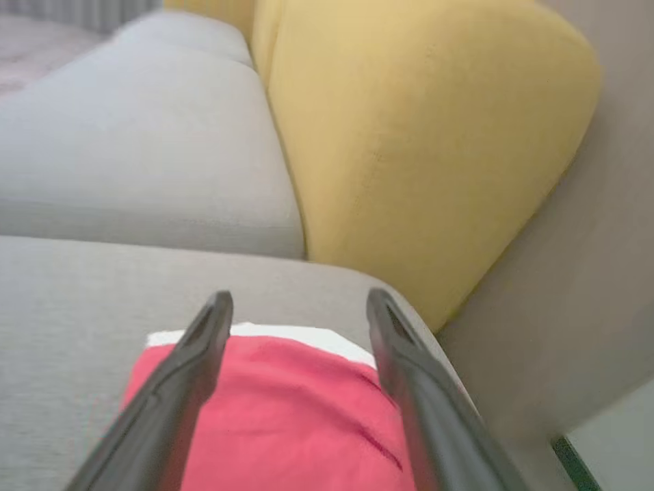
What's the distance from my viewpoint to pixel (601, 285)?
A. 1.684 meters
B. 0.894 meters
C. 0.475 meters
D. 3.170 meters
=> C
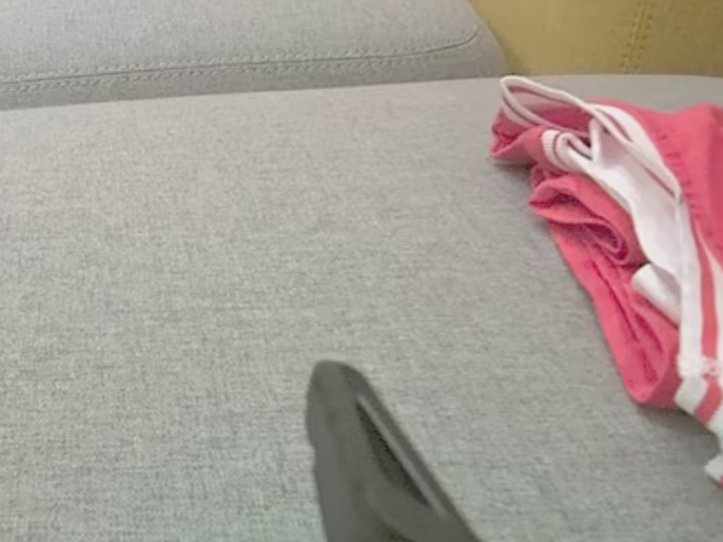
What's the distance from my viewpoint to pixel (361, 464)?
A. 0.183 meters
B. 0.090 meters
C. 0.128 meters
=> B
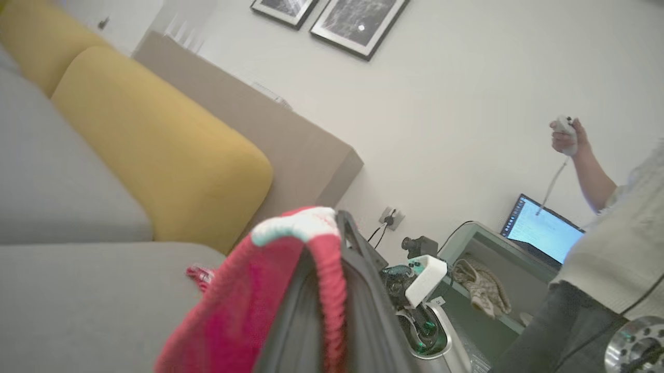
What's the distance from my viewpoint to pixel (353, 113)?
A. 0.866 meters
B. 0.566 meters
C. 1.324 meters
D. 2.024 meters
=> C
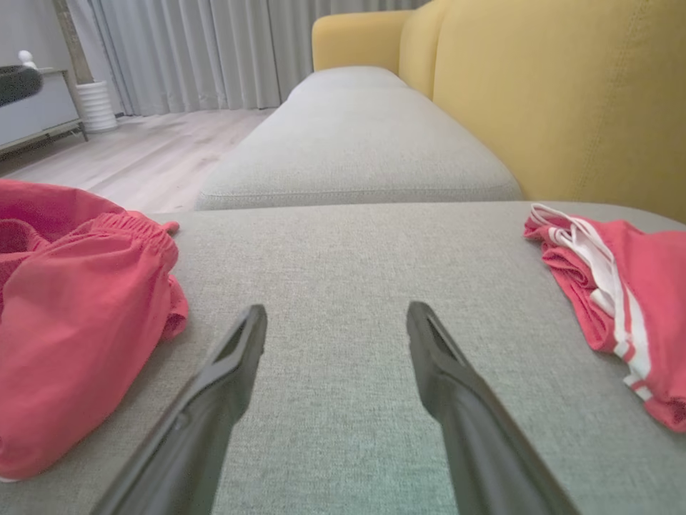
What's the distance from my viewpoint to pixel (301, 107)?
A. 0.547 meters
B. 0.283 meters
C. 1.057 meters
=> C
